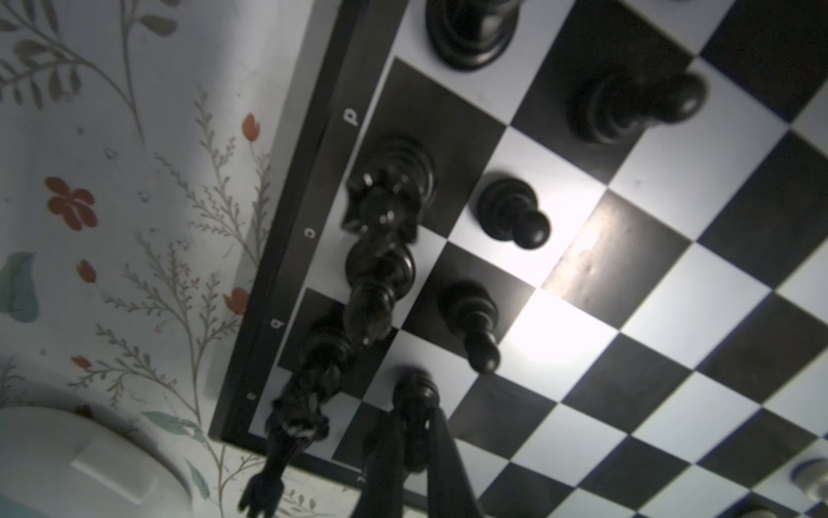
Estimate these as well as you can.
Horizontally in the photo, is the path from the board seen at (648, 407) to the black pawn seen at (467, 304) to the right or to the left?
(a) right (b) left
(b) left
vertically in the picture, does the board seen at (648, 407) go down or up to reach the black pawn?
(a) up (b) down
(a) up
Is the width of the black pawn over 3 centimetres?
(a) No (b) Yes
(a) No
